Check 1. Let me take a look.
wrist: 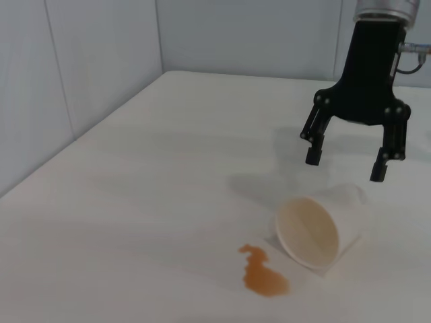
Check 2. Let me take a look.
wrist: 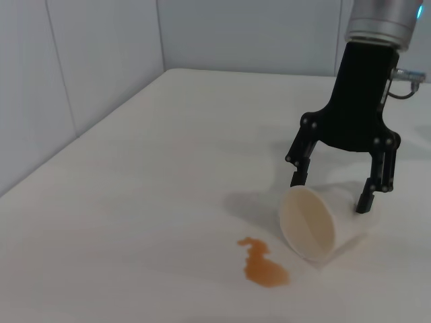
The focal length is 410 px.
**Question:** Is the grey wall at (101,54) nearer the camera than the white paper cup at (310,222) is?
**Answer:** no

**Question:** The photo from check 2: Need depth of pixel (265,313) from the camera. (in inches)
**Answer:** 13.6

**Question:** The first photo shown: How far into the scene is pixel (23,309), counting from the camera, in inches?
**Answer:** 14.1

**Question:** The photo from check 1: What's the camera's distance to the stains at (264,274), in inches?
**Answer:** 15.4

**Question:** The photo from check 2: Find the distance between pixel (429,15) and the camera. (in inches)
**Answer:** 30.9

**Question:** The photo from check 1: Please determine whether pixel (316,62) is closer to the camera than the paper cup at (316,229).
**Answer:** no

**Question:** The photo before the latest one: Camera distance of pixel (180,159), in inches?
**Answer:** 23.4

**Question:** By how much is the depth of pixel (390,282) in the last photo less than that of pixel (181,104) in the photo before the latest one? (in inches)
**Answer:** 16.1

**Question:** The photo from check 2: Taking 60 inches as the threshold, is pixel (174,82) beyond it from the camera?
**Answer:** no

